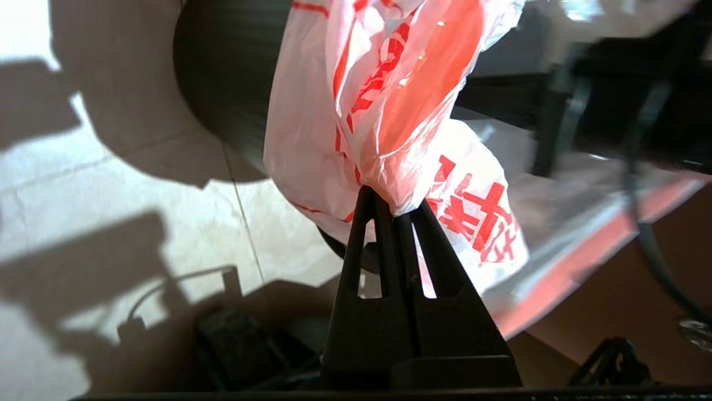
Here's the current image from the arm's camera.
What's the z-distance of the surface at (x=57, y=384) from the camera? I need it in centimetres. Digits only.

41.6

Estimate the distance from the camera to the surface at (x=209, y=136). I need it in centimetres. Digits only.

42.6

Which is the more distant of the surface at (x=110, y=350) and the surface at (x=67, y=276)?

surface at (x=110, y=350)

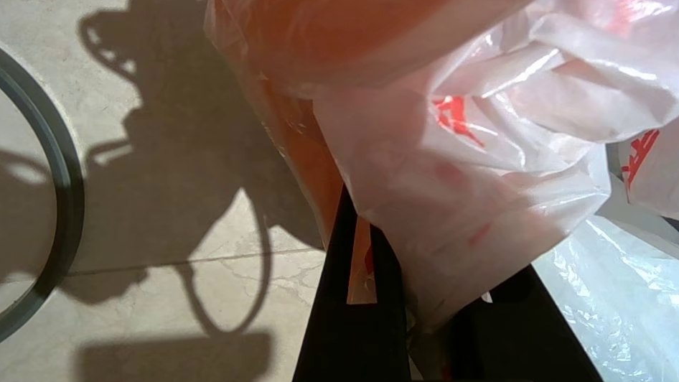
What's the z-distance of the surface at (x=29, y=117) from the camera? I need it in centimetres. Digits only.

33.0

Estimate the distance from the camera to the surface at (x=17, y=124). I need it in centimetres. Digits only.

33.1

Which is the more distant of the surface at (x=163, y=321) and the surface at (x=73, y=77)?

surface at (x=163, y=321)

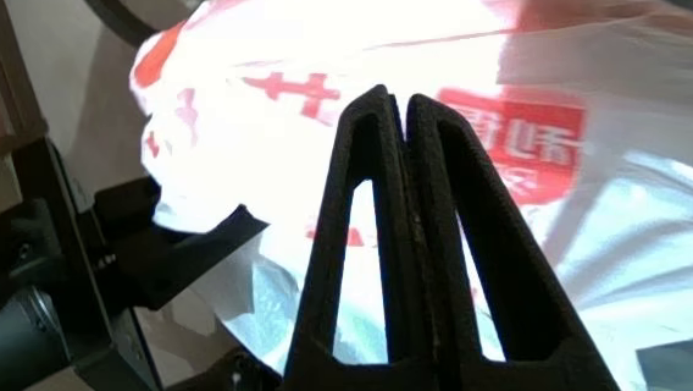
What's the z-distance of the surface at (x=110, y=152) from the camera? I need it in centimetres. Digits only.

86.4

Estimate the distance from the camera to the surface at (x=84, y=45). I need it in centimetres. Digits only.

80.3

